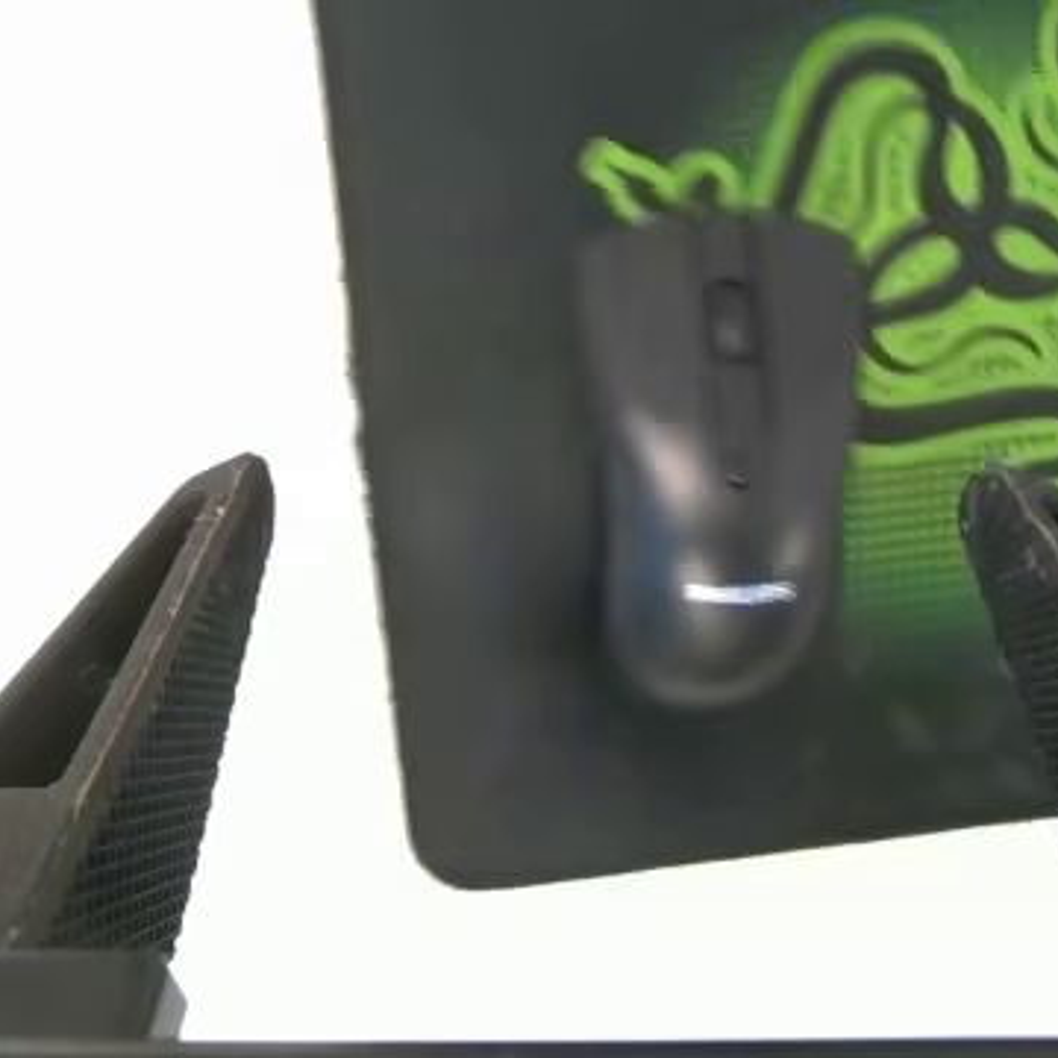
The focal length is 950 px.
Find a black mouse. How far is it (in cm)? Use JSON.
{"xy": [721, 295], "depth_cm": 19.1}
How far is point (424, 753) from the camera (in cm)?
22.7
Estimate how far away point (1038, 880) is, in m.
0.244
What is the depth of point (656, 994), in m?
0.243
